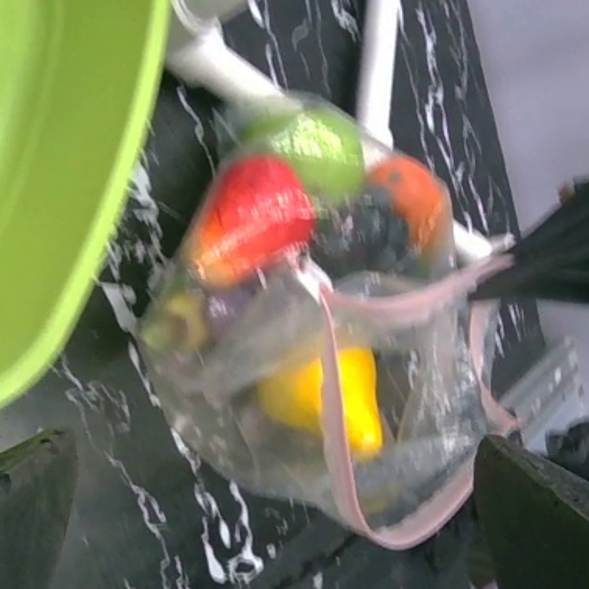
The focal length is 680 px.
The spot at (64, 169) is 1.8in above the table.
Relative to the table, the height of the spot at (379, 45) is 1.0in.
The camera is 12.0in above the table.
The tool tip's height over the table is 7.8in.
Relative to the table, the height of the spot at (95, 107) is 2.2in.
